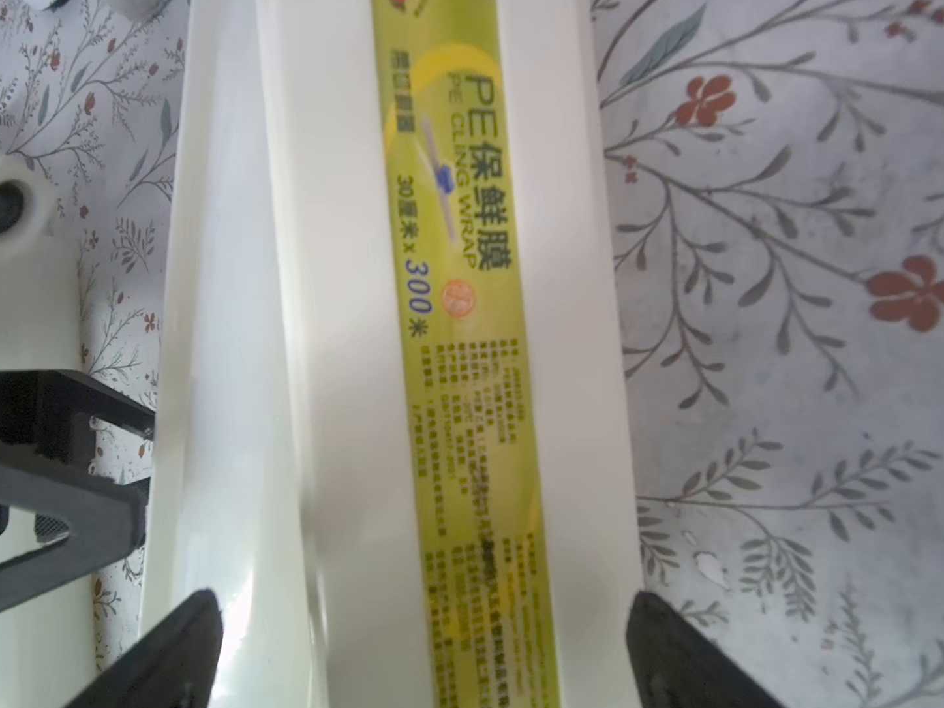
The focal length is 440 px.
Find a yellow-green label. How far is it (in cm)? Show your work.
Location: (455, 327)
Endpoints: (405, 384), (529, 372)
Size in pixels = sqrt((529 - 405)^2 + (384 - 372)^2) = 125 px
Physical size: about 3.1 cm
Depth = focal length * physical size / size in pixels = 440 * 3.1 / 125 = 10.9 cm
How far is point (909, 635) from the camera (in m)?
0.112
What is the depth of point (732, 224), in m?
0.133
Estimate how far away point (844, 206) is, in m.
0.121
